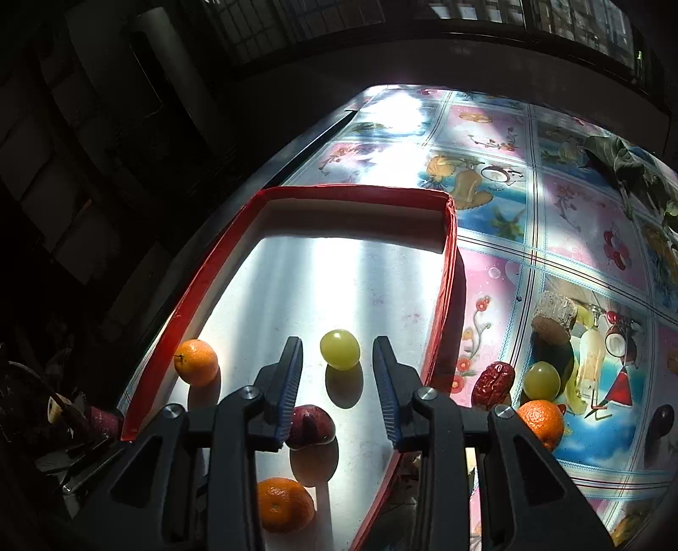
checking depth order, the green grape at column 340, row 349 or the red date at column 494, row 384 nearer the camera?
The red date.
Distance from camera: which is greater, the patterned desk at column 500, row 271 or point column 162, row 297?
Point column 162, row 297.
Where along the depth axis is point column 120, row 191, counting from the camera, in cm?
107.8 centimeters.
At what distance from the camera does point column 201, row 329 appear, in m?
0.214 meters.
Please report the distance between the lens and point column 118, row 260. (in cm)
118.7 centimeters.
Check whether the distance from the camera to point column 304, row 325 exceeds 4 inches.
Yep.
